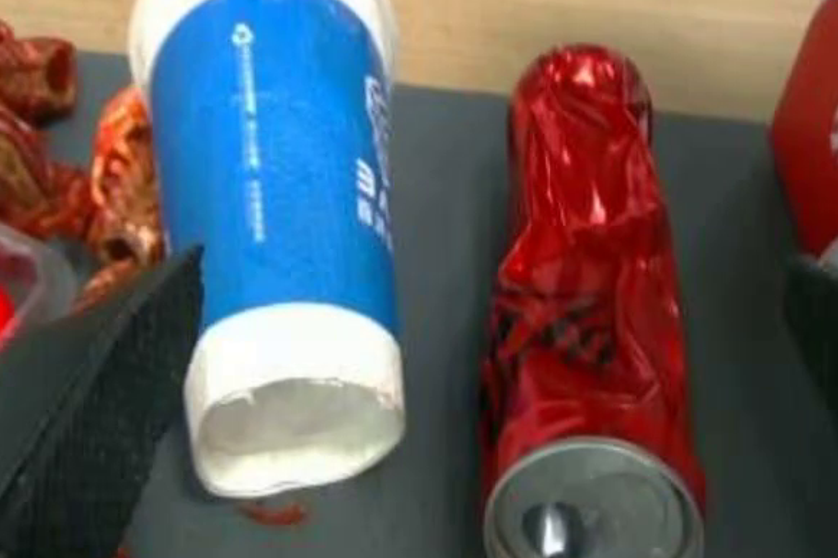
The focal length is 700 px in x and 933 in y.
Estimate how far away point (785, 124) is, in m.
0.289
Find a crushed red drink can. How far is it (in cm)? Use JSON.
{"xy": [595, 483], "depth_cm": 16.8}
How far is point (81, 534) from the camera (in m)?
0.082
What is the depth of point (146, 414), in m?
0.099
